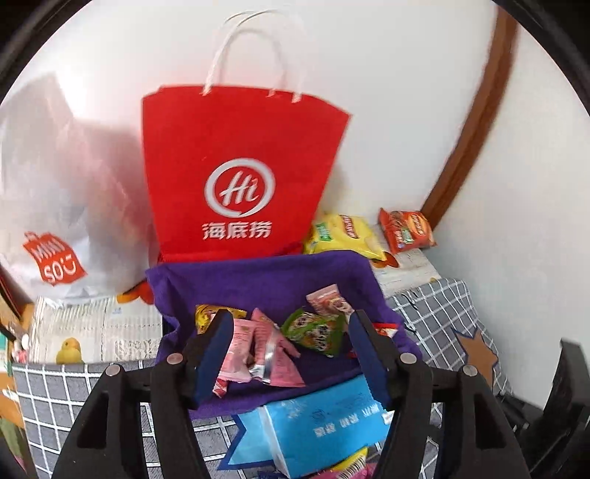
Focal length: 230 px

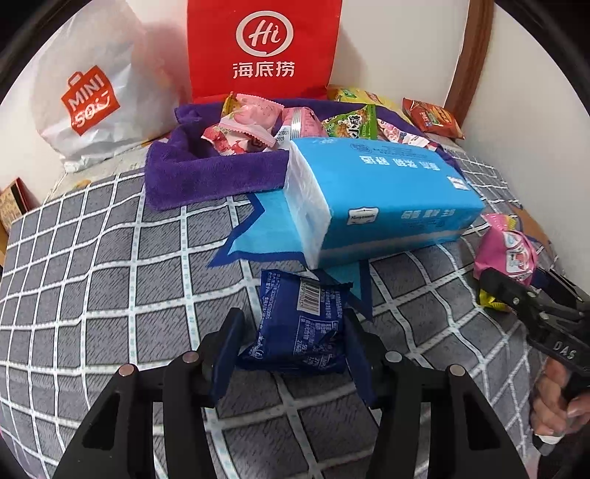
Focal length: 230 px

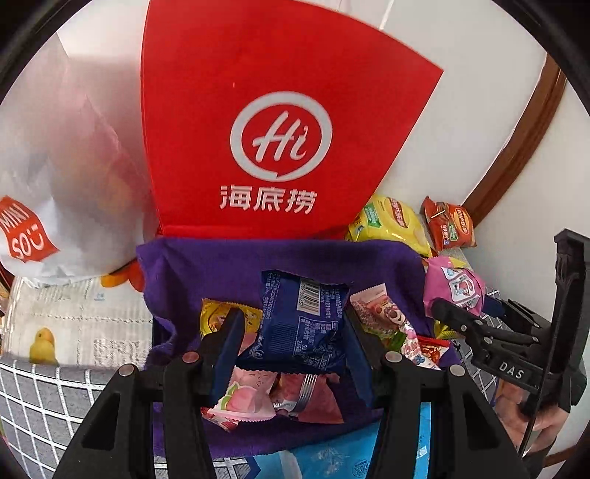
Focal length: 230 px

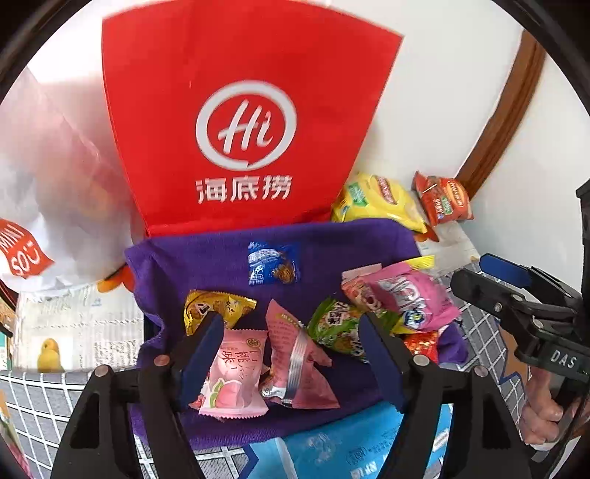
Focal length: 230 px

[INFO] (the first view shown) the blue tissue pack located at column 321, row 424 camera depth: 17.8 centimetres
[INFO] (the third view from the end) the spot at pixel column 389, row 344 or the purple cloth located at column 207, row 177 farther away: the purple cloth located at column 207, row 177
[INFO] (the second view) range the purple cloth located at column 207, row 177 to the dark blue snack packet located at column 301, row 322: 13.5 centimetres
